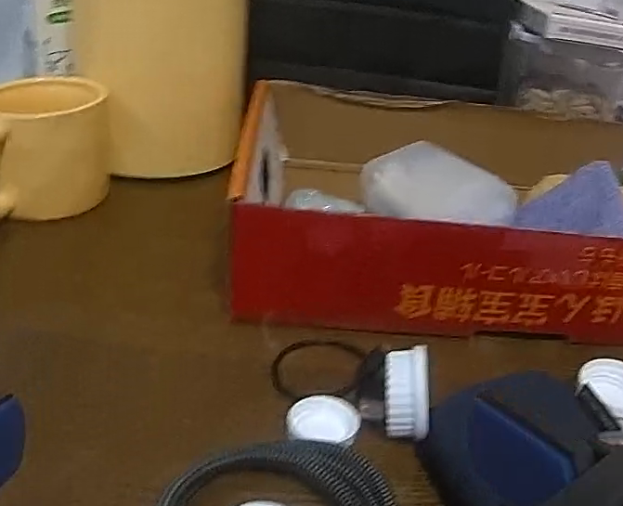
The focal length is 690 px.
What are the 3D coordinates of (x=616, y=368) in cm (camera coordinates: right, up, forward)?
(15.8, -6.0, 33.2)

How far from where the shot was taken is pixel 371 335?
368 millimetres

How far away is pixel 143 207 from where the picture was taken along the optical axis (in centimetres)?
47.9

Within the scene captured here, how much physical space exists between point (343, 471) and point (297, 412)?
4.2 centimetres

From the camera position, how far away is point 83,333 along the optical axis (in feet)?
1.138

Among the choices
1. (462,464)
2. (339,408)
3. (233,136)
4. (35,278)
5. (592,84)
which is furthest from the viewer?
(592,84)

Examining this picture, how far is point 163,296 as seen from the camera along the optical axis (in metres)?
0.385

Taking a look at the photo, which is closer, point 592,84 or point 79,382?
point 79,382

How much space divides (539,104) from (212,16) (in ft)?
1.029

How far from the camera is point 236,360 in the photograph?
1.119 feet

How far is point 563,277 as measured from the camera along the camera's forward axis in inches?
13.83

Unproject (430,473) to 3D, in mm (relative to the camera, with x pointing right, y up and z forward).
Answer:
(51, -93, 279)

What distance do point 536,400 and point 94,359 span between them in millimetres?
208

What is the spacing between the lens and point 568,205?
16.40 inches

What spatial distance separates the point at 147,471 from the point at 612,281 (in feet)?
0.840

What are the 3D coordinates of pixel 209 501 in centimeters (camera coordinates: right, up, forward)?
(-3.9, -9.8, 25.9)

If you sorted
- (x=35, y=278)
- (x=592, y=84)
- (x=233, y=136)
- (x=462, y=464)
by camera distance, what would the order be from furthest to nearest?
(x=592, y=84), (x=233, y=136), (x=35, y=278), (x=462, y=464)

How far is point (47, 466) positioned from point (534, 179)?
1.482 ft

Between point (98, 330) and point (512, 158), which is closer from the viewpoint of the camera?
point (98, 330)

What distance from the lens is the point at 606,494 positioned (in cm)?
8.3

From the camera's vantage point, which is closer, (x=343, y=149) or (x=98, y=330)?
(x=98, y=330)

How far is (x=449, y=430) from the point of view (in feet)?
0.899

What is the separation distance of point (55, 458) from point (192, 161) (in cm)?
30.0
